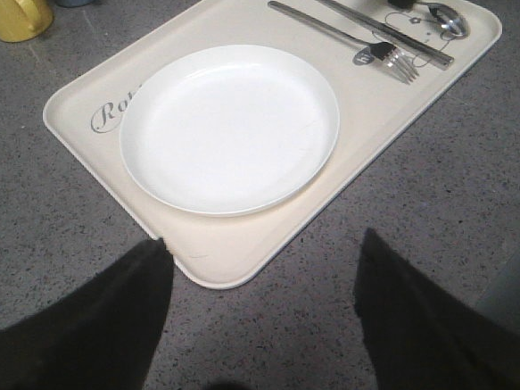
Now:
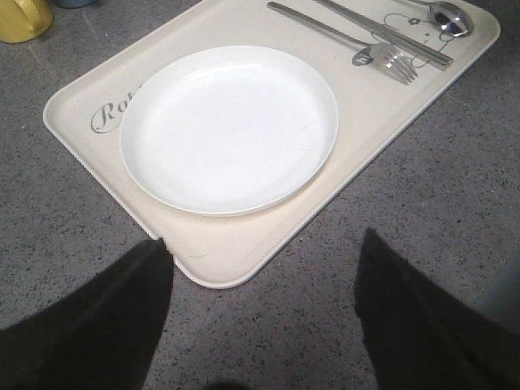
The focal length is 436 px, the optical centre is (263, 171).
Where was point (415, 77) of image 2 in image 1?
[416, 76]
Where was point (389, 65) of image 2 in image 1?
[390, 65]
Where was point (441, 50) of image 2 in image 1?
[443, 49]
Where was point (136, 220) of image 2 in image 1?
[136, 220]
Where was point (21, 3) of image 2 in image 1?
[21, 2]
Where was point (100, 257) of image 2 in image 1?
[100, 257]
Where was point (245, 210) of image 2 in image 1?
[246, 210]
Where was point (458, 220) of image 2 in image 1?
[460, 221]
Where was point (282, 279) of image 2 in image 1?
[283, 280]
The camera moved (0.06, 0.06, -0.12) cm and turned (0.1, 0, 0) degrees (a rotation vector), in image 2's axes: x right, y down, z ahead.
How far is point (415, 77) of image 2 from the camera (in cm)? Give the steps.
Match in image 1: (416, 76)
Lens distortion: small
Without the rotation = (416, 76) rotated by (-0.1, 0, 0) degrees = (416, 77)
Shift in x = 416 − 415 = 1 px, too small to triangulate
Estimated depth ≈ 40.2 cm
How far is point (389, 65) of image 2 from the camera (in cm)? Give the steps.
Match in image 1: (390, 65)
Lens distortion: small
Without the rotation = (390, 65) rotated by (-0.1, 0, 0) degrees = (390, 66)
Shift in x = 390 − 389 = 1 px, too small to triangulate
Estimated depth ≈ 41.4 cm
